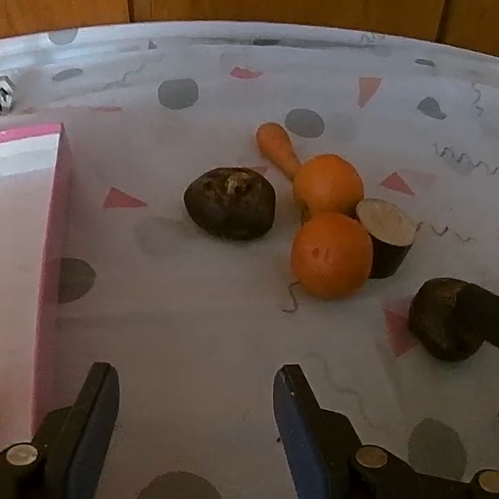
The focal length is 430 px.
**Question:** Which half of a mirrored copy of this photo contains the part of the pink tray seen at (48, 265), left or right?
**Answer:** right

**Question:** Viewed in portrait after an anticlockwise quarter-turn, does the pink tray seen at (48, 265) lie toward the bottom or top?
**Answer:** bottom

